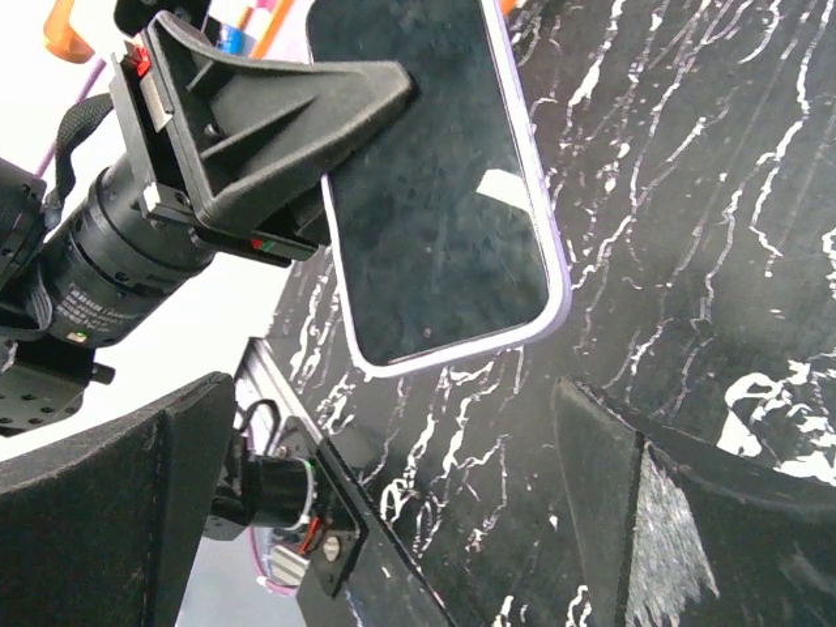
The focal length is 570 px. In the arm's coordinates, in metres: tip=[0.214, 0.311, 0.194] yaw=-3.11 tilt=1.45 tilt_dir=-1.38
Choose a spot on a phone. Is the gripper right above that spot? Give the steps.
Phone: pixel (448, 254)
Going straight down, the gripper lands at: (729, 473)
Gap right in the picture ≈ 0.008 m (measured parallel to the ground, though from here the point appears left of the landing spot)
Gap up in the picture ≈ 0.043 m
Picture right, in the arm's axes = (cos(yaw), sin(yaw)) = (cos(-3.11), sin(-3.11)) = (-1.000, -0.032)
Picture up, in the arm's axes = (-sin(yaw), cos(yaw)) = (0.032, -1.000)
Move = gap right · picture right + gap up · picture up = 0.008 · (-1.000, -0.032) + 0.043 · (0.032, -1.000) = (-0.007, -0.043) m
Target = tip + move = (0.214, 0.311) + (-0.007, -0.043) = (0.207, 0.268) m
Distance to move = √((-0.007)² + (-0.043)²) = 0.044 m
Lined up (within 0.02 m)? 0.044 ≥ 0.02, so no
